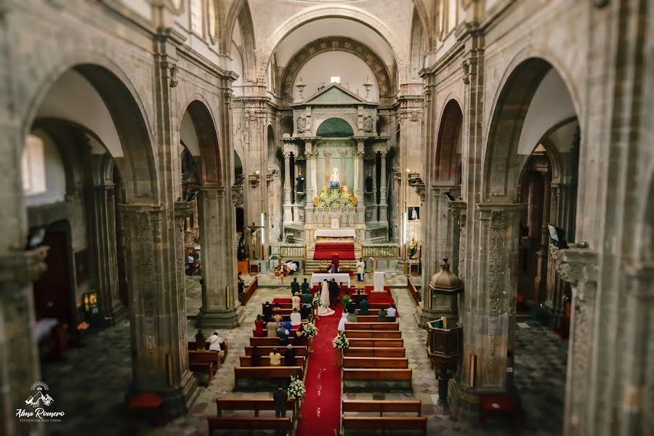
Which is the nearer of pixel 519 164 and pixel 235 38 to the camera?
pixel 519 164

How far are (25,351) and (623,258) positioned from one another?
26.6 ft

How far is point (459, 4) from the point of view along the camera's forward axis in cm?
1338

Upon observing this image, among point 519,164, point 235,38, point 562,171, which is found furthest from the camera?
point 235,38

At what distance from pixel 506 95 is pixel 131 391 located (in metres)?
11.8

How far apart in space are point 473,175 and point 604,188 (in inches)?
217

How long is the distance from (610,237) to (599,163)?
1.02m

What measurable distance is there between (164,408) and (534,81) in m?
11.8

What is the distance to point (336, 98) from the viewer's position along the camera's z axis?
31328 mm

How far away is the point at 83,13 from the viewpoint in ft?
27.2

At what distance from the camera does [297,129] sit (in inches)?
1254

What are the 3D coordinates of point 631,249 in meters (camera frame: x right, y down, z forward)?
(3.96, 0.41, 6.04)

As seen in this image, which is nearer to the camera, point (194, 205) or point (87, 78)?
point (87, 78)

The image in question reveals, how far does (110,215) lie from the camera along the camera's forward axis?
60.8ft

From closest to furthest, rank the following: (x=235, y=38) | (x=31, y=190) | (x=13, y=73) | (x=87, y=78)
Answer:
(x=13, y=73) → (x=87, y=78) → (x=31, y=190) → (x=235, y=38)

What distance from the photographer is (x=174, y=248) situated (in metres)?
12.1

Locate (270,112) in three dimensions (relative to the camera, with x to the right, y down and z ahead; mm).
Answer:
(-3756, -7051, 30906)

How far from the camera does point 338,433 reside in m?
10.9

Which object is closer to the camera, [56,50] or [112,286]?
[56,50]

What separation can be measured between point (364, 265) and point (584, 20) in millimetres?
20036

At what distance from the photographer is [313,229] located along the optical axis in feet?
99.9

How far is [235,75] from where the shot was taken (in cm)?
1745

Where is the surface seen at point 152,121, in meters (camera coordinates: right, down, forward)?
(-4.31, -2.37, 11.43)
